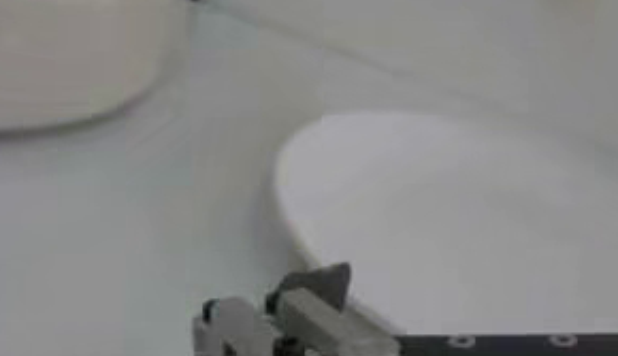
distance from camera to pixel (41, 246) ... 33.2 cm.
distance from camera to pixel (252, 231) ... 37.8 cm.
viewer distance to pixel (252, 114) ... 51.9 cm.
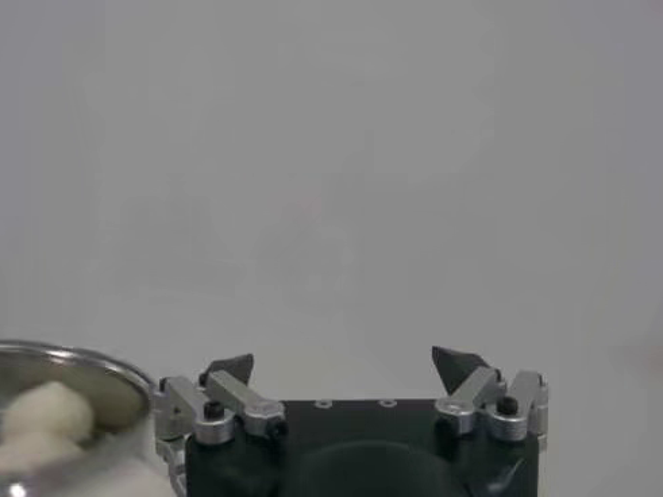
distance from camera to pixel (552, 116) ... 49.1 cm.
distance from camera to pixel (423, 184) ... 53.6 cm.
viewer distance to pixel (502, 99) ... 51.1 cm.
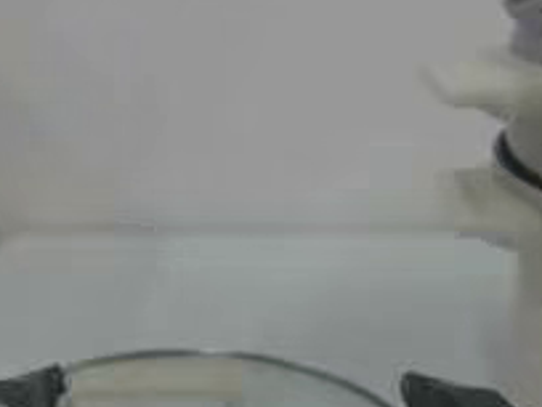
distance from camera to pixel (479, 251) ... 69.7 cm.
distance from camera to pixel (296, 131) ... 74.0 cm.
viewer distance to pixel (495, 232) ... 39.7 cm.
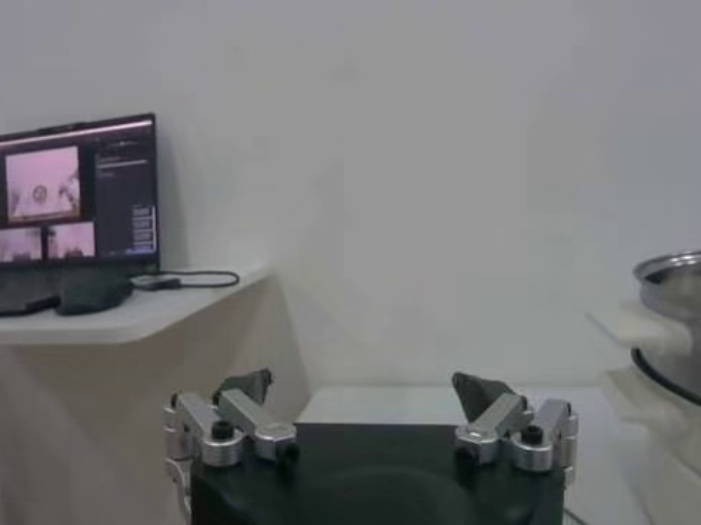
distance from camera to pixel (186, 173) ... 77.9 cm.
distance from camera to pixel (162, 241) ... 80.2 cm.
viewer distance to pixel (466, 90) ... 67.0 cm.
